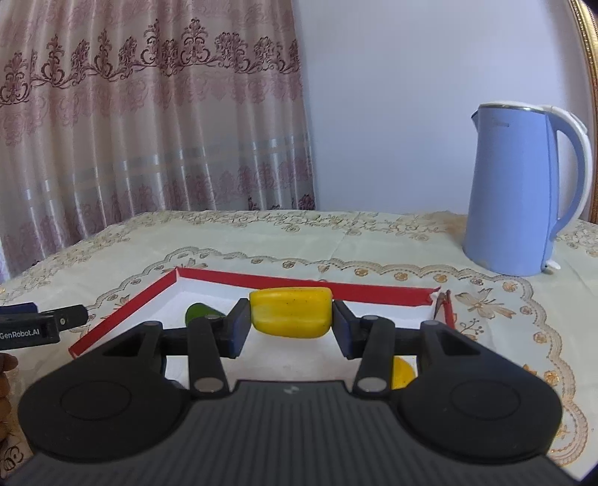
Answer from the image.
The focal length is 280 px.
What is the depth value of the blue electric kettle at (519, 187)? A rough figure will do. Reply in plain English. Maybe 0.26 m.
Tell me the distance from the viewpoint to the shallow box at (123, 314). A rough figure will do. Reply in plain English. I'd estimate 0.26 m.
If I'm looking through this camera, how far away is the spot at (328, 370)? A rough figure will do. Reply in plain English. Roughly 0.21 m.
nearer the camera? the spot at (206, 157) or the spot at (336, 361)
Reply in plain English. the spot at (336, 361)
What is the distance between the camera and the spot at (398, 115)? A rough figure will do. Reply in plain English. Looks like 0.98 m.
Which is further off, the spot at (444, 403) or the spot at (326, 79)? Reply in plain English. It's the spot at (326, 79).
